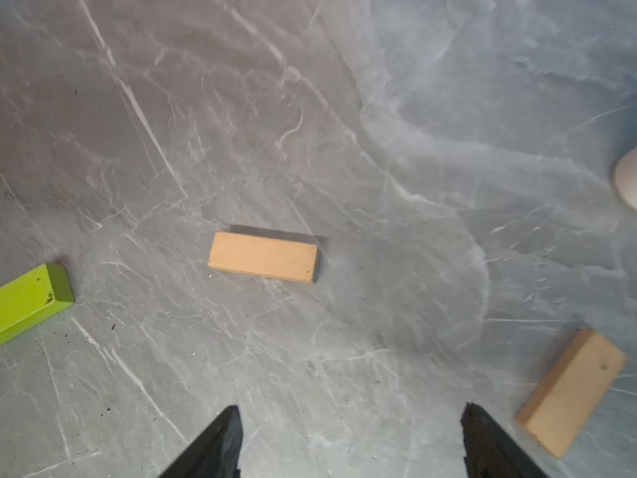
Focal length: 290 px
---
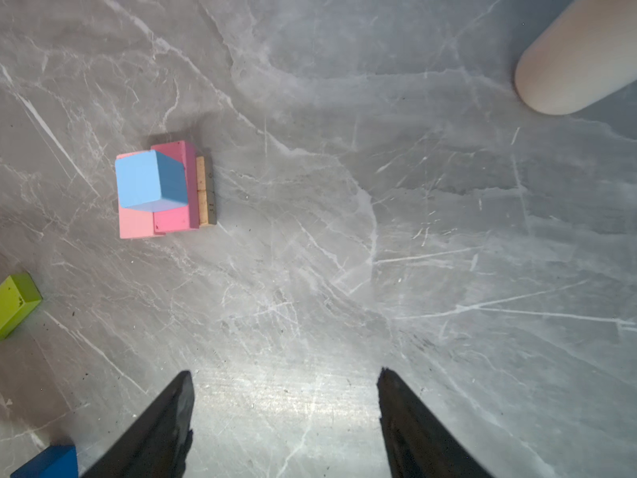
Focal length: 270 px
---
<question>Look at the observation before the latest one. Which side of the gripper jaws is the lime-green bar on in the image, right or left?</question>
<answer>left</answer>
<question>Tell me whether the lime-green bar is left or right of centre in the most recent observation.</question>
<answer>left</answer>
